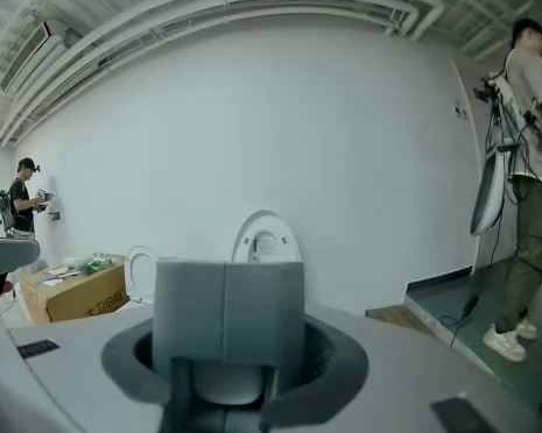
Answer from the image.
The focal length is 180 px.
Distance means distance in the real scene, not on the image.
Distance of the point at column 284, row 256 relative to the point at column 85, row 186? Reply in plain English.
The direct distance between the point at column 85, row 186 and the point at column 284, row 256 works out to 195 centimeters.

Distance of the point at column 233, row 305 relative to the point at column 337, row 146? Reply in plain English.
The direct distance between the point at column 337, row 146 and the point at column 233, row 305 works out to 128 centimeters.

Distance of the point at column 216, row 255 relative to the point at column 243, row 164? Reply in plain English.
The direct distance between the point at column 243, row 164 and the point at column 216, row 255 works out to 67 centimeters.

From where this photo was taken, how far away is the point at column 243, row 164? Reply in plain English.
The estimated depth of the point at column 243, row 164 from the camera is 115 centimeters.

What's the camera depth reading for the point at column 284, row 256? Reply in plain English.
As far as I can tell, the point at column 284, row 256 is 103 centimeters from the camera.

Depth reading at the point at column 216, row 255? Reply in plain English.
Along the camera's viewing axis, the point at column 216, row 255 is 120 centimeters out.

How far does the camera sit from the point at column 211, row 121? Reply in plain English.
The depth of the point at column 211, row 121 is 111 centimeters.

